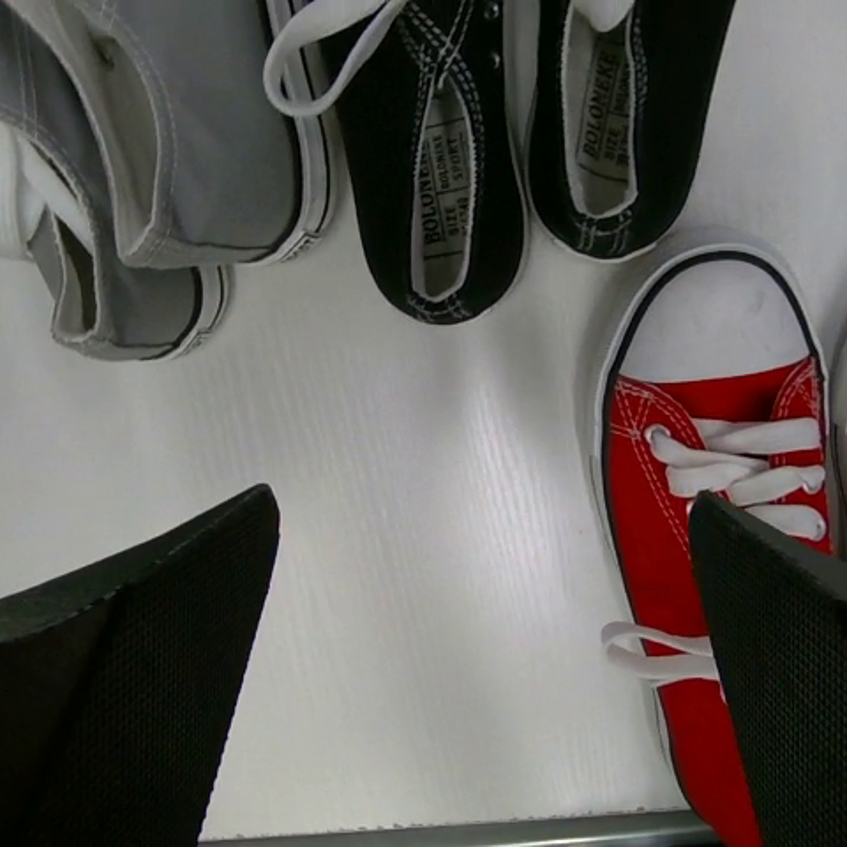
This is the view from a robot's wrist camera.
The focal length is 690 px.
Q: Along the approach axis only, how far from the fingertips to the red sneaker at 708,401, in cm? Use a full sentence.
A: The approach-axis offset between the TCP and the red sneaker at 708,401 is 8.3 centimetres.
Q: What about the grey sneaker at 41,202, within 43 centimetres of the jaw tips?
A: Yes.
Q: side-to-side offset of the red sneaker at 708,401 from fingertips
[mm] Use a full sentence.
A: The off-center distance of the red sneaker at 708,401 from the gripper centerline is 79 millimetres right.
